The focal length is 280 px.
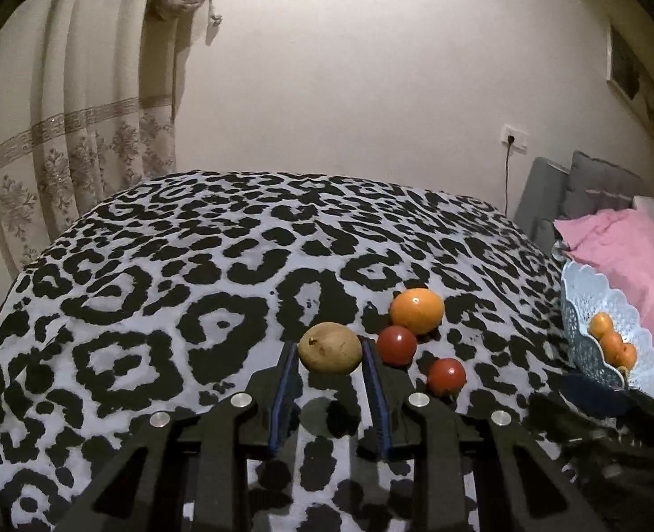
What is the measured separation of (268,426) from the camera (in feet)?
0.23

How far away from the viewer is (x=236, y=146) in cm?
103.3

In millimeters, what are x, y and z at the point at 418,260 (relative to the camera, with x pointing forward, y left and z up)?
(290, -100, 6)

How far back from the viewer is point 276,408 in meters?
0.08

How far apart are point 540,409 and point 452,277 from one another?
16.6 cm

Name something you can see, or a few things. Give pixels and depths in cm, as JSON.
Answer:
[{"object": "yellowish-brown fruit", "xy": [329, 347], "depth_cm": 11.2}, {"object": "orange", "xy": [416, 310], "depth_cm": 19.6}, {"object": "leopard-print tabletop", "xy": [163, 269], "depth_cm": 22.5}]

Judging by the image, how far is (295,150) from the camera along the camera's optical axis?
105.7 cm

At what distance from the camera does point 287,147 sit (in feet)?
3.44

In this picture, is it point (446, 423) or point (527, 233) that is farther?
point (527, 233)

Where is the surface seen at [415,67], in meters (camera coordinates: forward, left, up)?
(0.854, -0.349, 0.801)

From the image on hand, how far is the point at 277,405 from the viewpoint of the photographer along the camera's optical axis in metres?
0.08

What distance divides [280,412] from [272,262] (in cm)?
18.3

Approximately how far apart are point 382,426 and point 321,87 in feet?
3.68

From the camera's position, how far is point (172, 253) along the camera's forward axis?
0.24 m

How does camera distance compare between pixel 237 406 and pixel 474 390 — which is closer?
pixel 237 406

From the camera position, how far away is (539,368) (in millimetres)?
186

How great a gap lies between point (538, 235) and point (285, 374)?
4.738ft

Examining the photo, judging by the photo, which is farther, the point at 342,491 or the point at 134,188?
the point at 134,188
